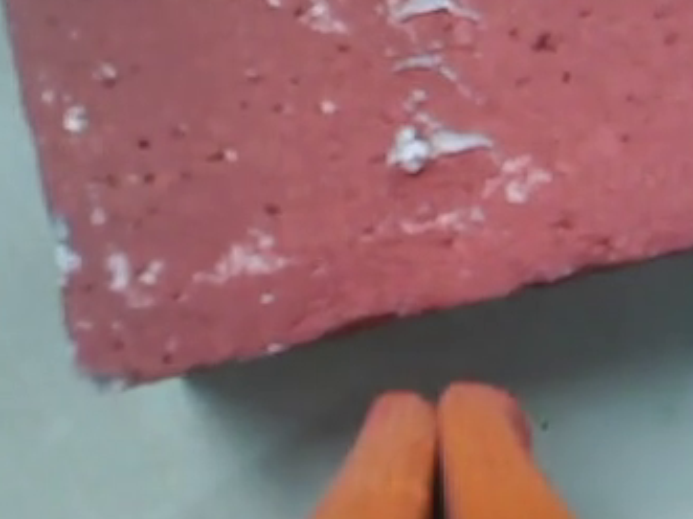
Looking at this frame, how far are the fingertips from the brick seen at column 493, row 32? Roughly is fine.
5 cm
